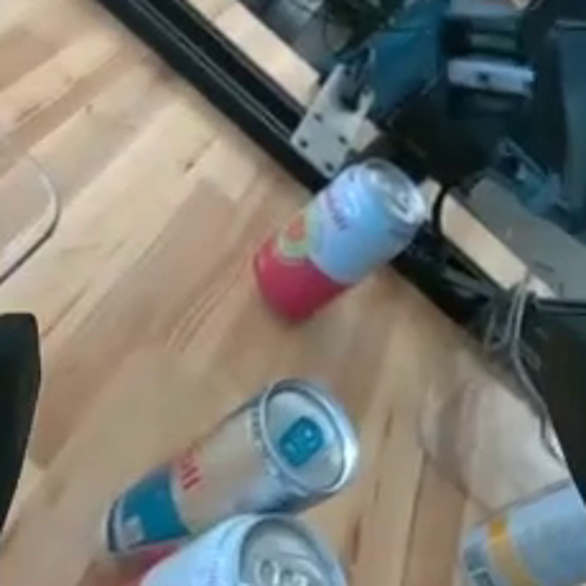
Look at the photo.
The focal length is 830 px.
**Question:** 10 centimetres of clearance, enough for the silver-and-red can at (355,225)? Answer yes or no.
**Answer:** Yes

**Question:** What's the overall length of the silver-and-red can at (355,225) in centimetres? No need to be exact.
**Answer:** 13

**Question:** From the camera, how far is the silver-and-red can at (355,225) in centimetres? No need to be exact.
**Answer:** 54

